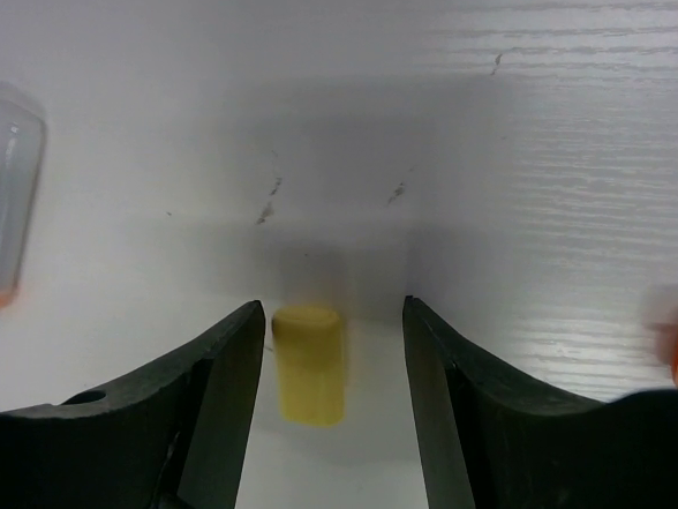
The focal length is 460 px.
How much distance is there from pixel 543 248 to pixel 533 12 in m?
0.07

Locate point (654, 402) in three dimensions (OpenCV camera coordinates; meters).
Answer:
(0.023, 0.011, 0.033)

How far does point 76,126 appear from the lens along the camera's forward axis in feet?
0.53

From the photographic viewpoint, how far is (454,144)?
13.1cm

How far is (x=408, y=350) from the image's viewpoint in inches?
5.15

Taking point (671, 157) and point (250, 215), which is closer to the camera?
point (671, 157)

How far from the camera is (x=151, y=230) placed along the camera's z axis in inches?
6.60

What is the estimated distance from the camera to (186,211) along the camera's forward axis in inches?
6.34

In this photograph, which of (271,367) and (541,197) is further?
(271,367)

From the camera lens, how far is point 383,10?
124mm

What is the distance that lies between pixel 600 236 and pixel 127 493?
0.13m

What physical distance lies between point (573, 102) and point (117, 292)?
0.565 ft

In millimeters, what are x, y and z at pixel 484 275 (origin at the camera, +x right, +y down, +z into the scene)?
(45, 6, 141)

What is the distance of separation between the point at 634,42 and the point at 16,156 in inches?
8.00

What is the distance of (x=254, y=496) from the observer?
19.9 cm

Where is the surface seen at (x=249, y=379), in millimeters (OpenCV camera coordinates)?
(-24, 34, 125)

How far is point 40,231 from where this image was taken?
0.18m

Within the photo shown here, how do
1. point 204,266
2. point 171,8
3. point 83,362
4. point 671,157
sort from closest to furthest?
point 671,157 < point 171,8 < point 204,266 < point 83,362

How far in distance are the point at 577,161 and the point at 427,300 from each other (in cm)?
6.1

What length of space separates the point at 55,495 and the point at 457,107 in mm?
121

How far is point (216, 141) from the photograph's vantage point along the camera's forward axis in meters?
0.15

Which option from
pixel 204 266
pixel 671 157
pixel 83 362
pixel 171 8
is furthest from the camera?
pixel 83 362

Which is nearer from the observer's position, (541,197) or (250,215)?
(541,197)
